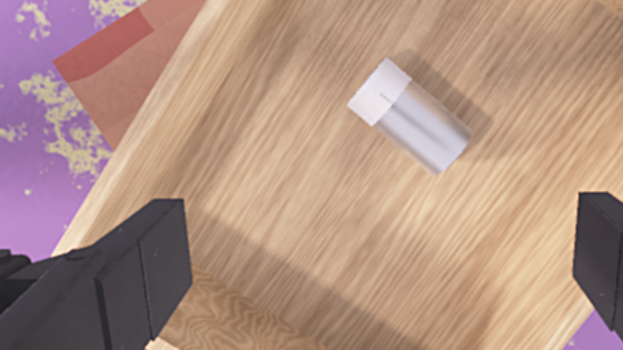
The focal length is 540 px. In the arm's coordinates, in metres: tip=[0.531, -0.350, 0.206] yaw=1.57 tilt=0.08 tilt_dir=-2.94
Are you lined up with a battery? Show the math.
Battery: at (410, 118)
Spot straight below the gripper: (386, 132)
Gap right in the picture ≈ 0.012 m
Gap up in the picture ≈ 0.013 m
Picture right, in the arm's axes = (cos(yaw), sin(yaw)) = (cos(1.57), sin(1.57)) = (0.001, 1.000)
Picture up, in the arm's axes = (-sin(yaw), cos(yaw)) = (-1.000, 0.001)
Move = gap right × picture right + gap up × picture up = 0.012 × (0.001, 1.000) + 0.013 × (-1.000, 0.001) = (-0.013, 0.012) m
Target = tip + move = (0.531, -0.350) + (-0.013, 0.012) = (0.518, -0.338) m
Distance to move = √((-0.013)² + 0.012²) = 0.018 m
Lined up (within 0.02 m)? 0.018 < 0.02, so yes
